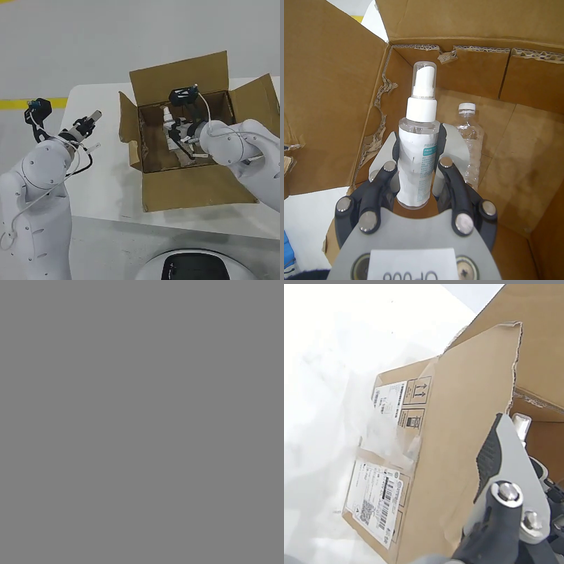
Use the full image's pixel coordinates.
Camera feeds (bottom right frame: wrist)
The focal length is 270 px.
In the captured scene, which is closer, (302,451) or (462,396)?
(462,396)

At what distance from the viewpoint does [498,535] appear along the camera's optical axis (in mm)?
80

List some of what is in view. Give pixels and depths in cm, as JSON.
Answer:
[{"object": "box", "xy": [436, 452], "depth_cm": 26.0}]

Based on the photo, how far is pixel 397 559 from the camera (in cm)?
27.6

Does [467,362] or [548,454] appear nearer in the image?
[467,362]

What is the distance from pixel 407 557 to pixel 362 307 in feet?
1.18

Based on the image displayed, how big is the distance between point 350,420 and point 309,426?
6.5cm

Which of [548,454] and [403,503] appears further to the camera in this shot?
[548,454]

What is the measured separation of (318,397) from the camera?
1.242 ft

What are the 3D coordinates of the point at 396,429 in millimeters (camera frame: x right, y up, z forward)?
(-35, -6, 339)

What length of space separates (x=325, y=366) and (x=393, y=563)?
27.7 cm

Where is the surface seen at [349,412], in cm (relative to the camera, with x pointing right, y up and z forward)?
(-11.6, 1.7, 40.9)

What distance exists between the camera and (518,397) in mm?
429

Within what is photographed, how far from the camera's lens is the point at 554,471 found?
49.9cm

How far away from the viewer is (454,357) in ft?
0.88

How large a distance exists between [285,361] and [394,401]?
16.8cm

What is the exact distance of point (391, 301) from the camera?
444 mm

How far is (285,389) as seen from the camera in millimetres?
348
